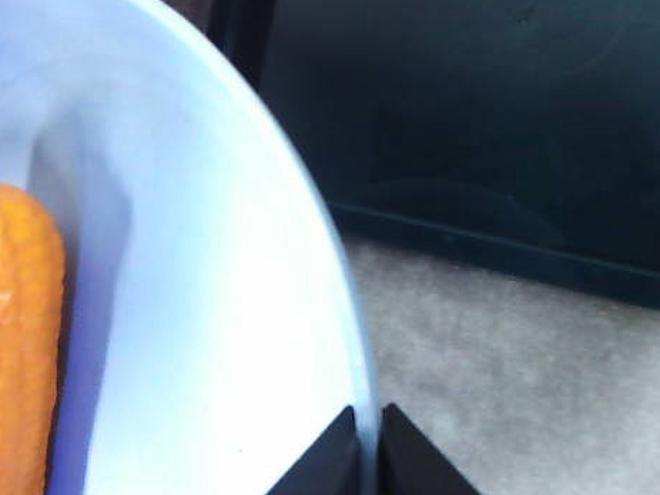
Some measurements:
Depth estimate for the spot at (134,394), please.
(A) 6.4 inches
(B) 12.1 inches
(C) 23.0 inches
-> (A) 6.4 inches
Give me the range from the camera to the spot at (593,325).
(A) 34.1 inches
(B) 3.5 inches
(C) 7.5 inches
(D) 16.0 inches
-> (C) 7.5 inches
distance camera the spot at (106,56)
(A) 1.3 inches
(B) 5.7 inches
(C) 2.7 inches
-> (B) 5.7 inches
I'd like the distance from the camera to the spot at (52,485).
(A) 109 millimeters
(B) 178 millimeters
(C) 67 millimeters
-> (B) 178 millimeters
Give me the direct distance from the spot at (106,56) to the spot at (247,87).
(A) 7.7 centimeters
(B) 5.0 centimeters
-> (B) 5.0 centimeters
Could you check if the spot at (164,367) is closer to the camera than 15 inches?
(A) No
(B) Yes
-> (B) Yes
